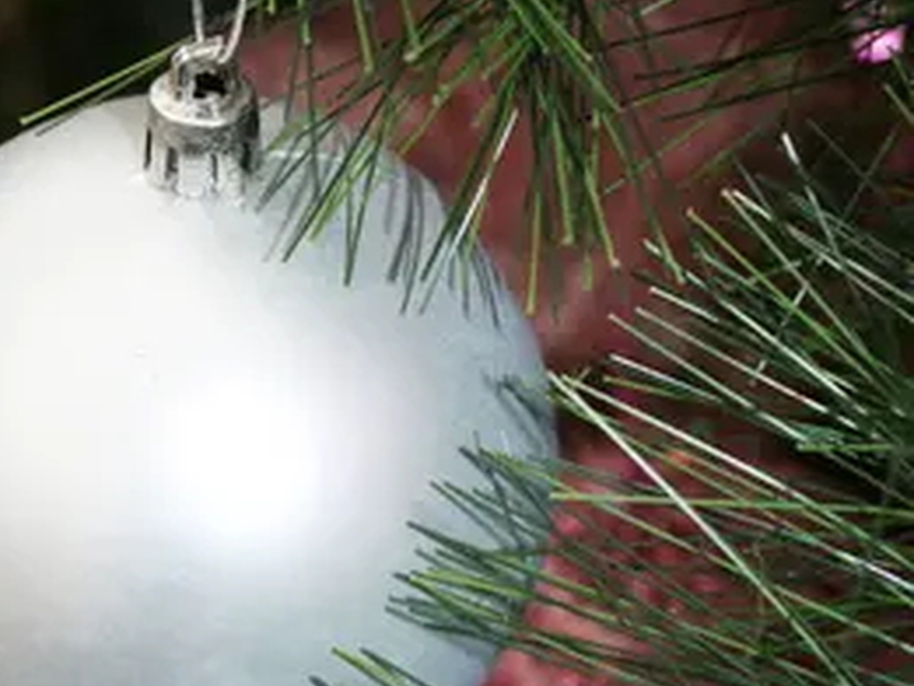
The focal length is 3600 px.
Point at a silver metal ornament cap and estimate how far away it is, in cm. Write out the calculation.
Pixel: (204, 124)
Edge pixels: (201, 43), (204, 194)
Apparent span = sqrt((204 - 201)^2 + (194 - 43)^2) = 151 px
Real span ≈ 1.3 cm
Depth = focal length * real span / apparent span = 3600 * 1.3 / 151 = 31.0 cm
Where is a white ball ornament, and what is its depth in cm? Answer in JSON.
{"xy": [166, 453], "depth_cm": 30.6}
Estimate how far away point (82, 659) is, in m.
0.313
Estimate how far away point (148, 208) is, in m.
0.313
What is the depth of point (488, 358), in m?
0.319
